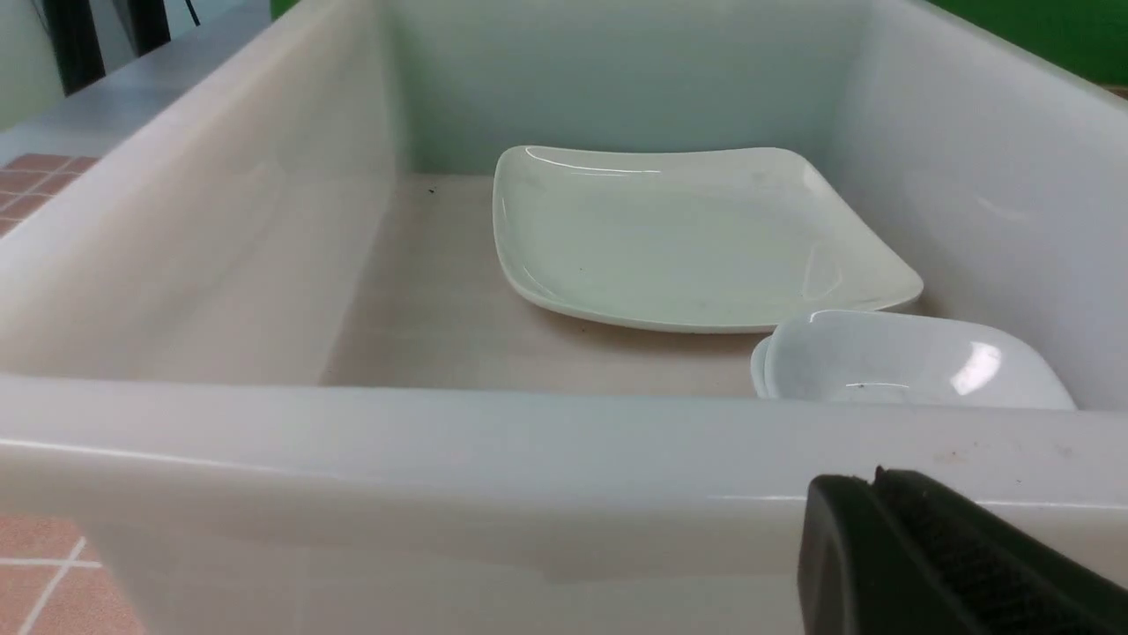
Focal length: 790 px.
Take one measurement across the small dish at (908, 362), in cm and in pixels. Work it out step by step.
Physical size ≈ 12.9 cm
Edges: (754, 353), (1048, 363)
Apparent size = √((1048 - 754)² + (363 - 353)²) = 294 px
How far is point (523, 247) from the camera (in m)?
0.504
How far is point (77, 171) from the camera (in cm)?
56.6
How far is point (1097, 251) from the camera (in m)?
0.332
